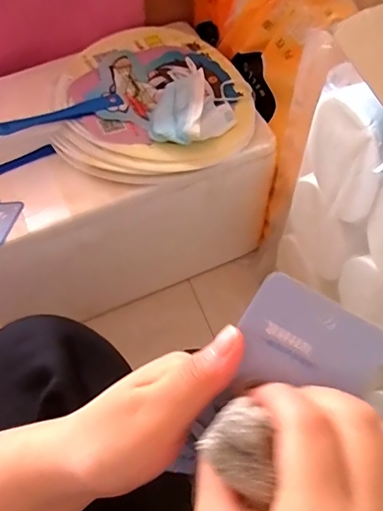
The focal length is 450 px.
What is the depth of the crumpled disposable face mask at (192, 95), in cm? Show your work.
Endpoints: (187, 57), (187, 144)
Physical size ≈ 9.1 cm
Size in the image = 144 - 57 = 87 px
Distance from the camera = focal length · physical size / size in the image = 450 · 9.1 / 87 = 47.1 cm
